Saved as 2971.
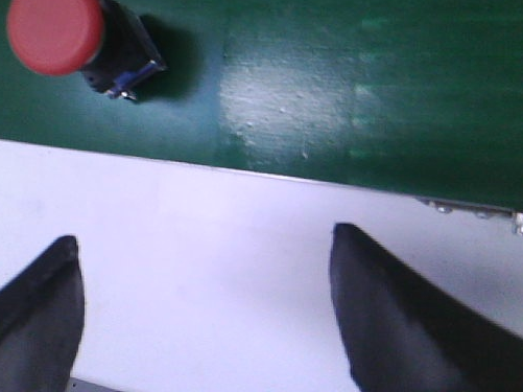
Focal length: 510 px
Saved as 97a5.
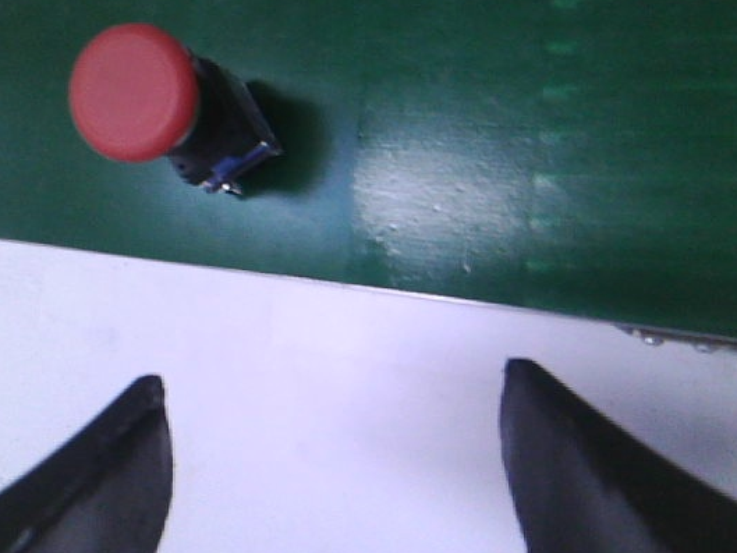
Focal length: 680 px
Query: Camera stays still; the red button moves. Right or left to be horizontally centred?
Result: right
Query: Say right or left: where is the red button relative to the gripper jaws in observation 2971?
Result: left
